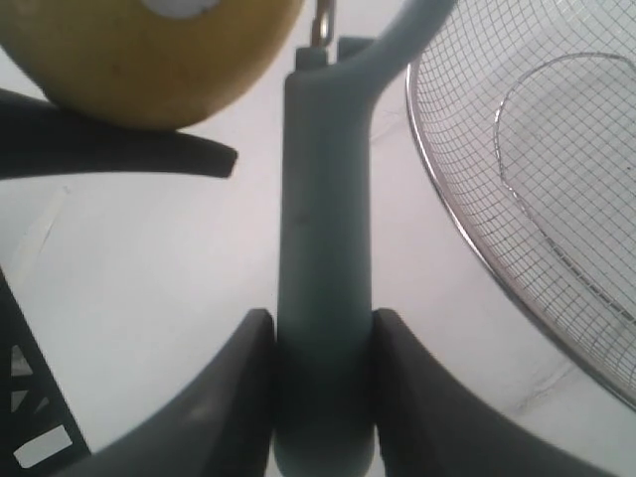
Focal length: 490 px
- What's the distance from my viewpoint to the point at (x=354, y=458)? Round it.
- 10 cm
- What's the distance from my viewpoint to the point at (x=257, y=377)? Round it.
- 9 cm
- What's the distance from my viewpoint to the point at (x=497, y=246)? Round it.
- 28 cm
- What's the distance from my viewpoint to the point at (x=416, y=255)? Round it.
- 29 cm
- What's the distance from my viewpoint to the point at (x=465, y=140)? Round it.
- 30 cm
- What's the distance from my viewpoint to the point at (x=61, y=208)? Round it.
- 39 cm
